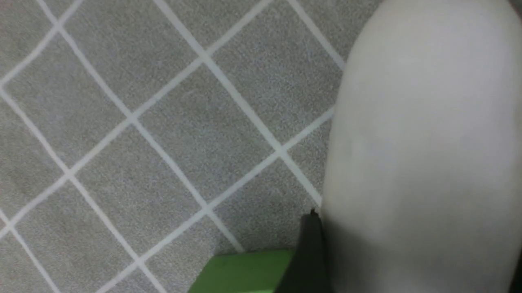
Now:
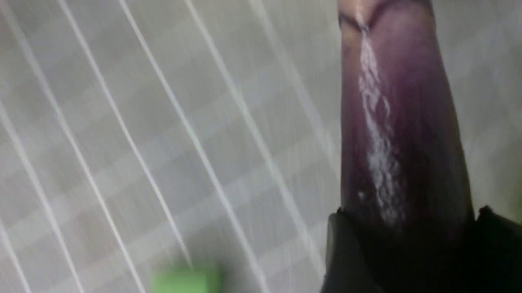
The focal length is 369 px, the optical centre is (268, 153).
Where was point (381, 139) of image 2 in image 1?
moved
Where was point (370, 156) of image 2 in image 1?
moved
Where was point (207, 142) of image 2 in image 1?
[251, 79]
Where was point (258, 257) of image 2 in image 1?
hidden
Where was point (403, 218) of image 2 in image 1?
moved
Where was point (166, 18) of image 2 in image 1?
out of view
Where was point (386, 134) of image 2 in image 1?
moved
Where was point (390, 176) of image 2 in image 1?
moved
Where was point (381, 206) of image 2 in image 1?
moved
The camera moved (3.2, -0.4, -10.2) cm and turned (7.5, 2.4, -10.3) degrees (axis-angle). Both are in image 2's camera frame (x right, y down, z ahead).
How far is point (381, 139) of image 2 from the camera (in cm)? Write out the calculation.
Match in image 1: it moved, so can't triangulate
Estimated depth ≈ 9.8 cm
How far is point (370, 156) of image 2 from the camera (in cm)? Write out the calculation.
Match in image 1: it moved, so can't triangulate
Estimated depth ≈ 10.0 cm
